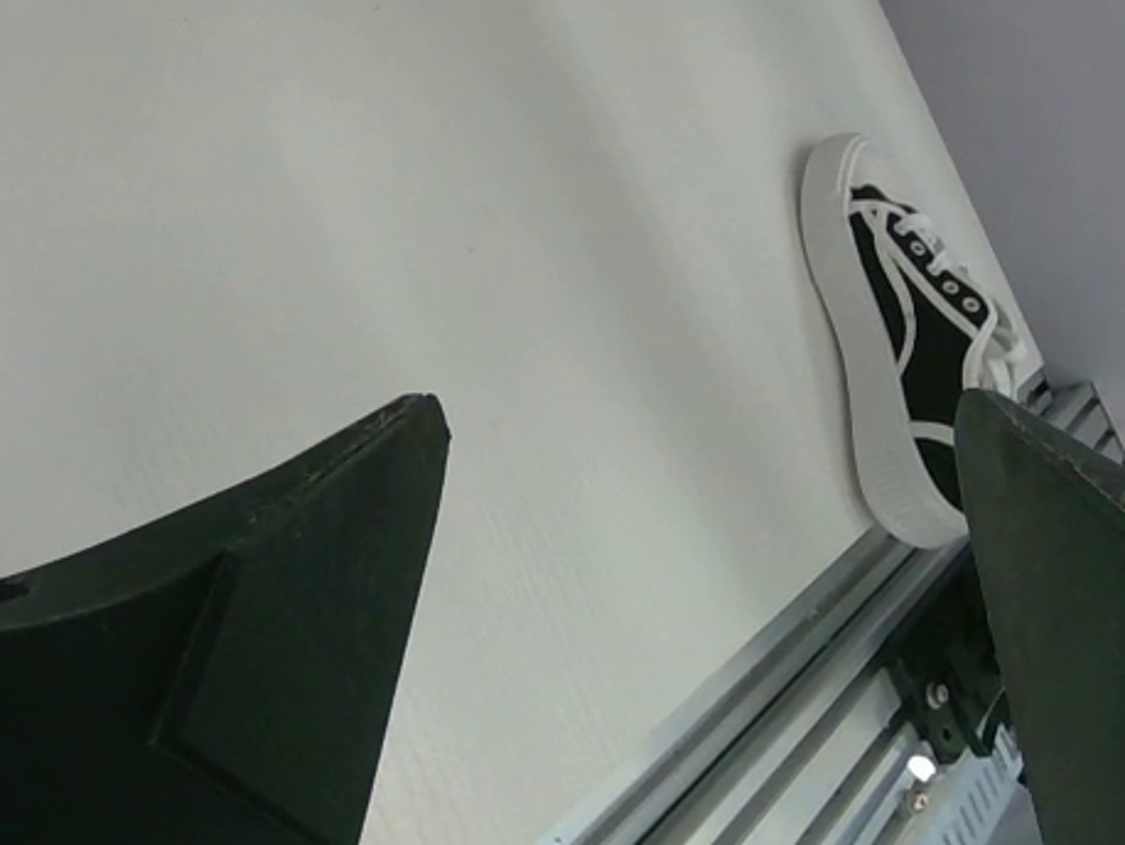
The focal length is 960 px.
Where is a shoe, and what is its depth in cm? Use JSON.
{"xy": [919, 335], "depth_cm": 50.9}
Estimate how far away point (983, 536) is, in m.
0.13
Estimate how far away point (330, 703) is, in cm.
10.4
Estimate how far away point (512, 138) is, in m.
0.43
